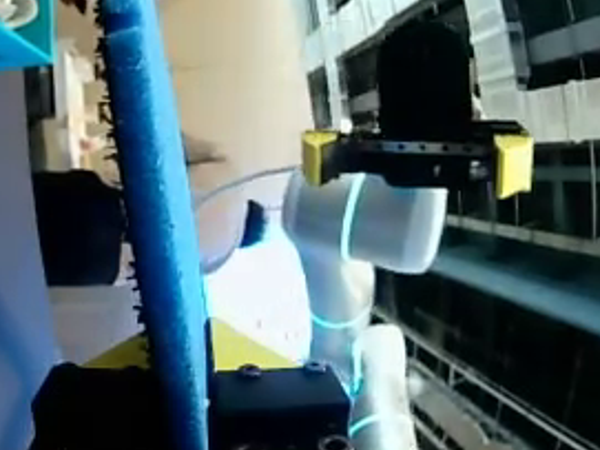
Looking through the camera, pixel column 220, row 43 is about 94.3 in away.
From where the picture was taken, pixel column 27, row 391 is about 29.2 in away.
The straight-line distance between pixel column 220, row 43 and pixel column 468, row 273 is 172.7 in.
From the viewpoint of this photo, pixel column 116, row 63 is 2.3 in away.
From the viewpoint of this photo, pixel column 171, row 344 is 2.8 in away.
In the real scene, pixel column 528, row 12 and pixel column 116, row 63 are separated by 215.6 in, point to point.
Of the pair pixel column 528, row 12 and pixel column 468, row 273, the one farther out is pixel column 468, row 273.
